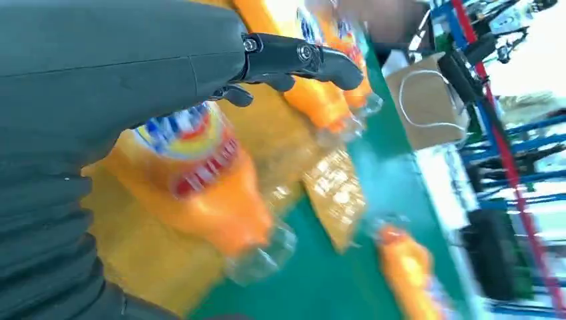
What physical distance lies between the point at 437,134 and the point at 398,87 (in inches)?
5.91

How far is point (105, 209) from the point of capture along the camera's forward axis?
202mm

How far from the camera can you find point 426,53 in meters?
0.681

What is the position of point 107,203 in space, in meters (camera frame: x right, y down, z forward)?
(-0.129, 0.030, 0.203)

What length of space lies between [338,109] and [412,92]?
0.434 meters

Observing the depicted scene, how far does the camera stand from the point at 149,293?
210 mm

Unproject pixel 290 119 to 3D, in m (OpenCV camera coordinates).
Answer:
(0.004, -0.053, 0.363)

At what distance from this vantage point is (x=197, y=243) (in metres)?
0.245

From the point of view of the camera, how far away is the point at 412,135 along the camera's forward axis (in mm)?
716

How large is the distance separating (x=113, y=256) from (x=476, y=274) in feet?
3.369

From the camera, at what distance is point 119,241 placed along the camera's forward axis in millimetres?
204

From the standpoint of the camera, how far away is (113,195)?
0.206 metres

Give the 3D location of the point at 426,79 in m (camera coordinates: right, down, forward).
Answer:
(0.325, -0.193, 0.667)

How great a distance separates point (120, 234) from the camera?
0.675 feet

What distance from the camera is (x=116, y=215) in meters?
0.206
